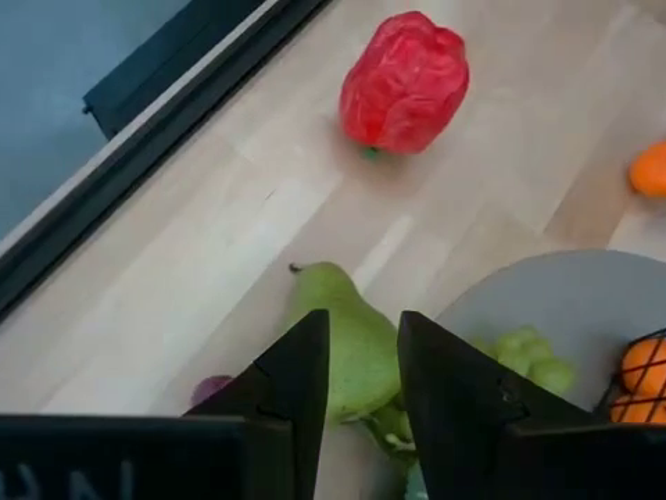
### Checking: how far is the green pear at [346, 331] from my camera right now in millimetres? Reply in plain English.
Looking through the camera, the green pear at [346, 331] is about 226 mm away.

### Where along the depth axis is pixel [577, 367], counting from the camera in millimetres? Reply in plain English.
From the viewpoint of this photo, pixel [577, 367] is 313 mm away.

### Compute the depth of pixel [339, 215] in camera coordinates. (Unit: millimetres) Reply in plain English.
Seen from the camera, pixel [339, 215] lies at a depth of 310 mm.

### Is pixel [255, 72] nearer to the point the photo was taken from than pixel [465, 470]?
no

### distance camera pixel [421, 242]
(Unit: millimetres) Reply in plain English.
Pixel [421, 242] is at a depth of 316 mm.

